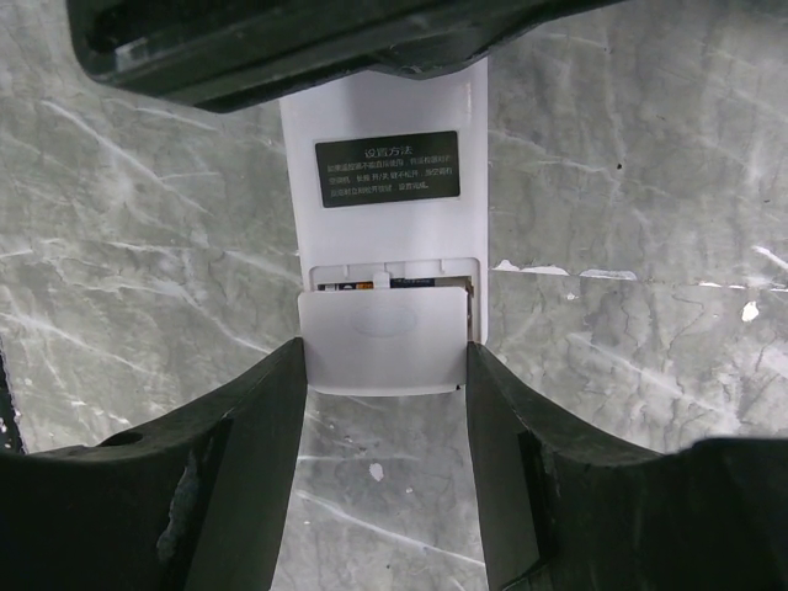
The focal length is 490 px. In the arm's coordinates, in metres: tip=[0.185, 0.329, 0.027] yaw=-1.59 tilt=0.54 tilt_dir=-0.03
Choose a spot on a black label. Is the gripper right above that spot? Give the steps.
Black label: at (414, 166)
Spot straight below the gripper: (385, 352)
Gap right in the picture ≈ 0.008 m
Gap up in the picture ≈ 0.056 m
Picture right, in the arm's axes = (cos(yaw), sin(yaw)) = (cos(-1.59), sin(-1.59)) = (-0.019, -1.000)
Picture up, in the arm's axes = (-sin(yaw), cos(yaw)) = (1.000, -0.019)
Move = gap right × picture right + gap up × picture up = 0.008 × (-0.019, -1.000) + 0.056 × (1.000, -0.019) = (0.056, -0.009) m
New position = tip + move = (0.185, 0.329) + (0.056, -0.009) = (0.241, 0.320) m
Length of the move = √(0.056² + (-0.009)²) = 0.057 m
Lined up (within 0.02 m)? 0.057 ≥ 0.02, so no
